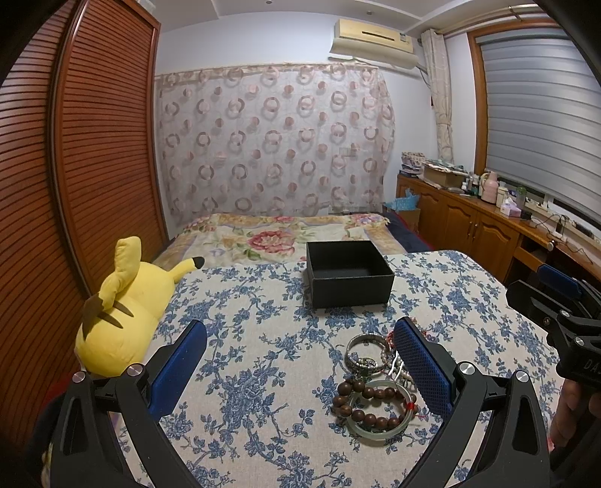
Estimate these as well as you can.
Measured from the camera, the spot at pixel [387, 267] is 0.36 metres away.
The spot at pixel [311, 107] sits 1.83 metres from the camera.
For the spot at pixel [493, 271] versus the spot at pixel [237, 179], closer to the camera is the spot at pixel [493, 271].
The camera's distance to the spot at pixel [275, 89] comes out to 1.71 metres.
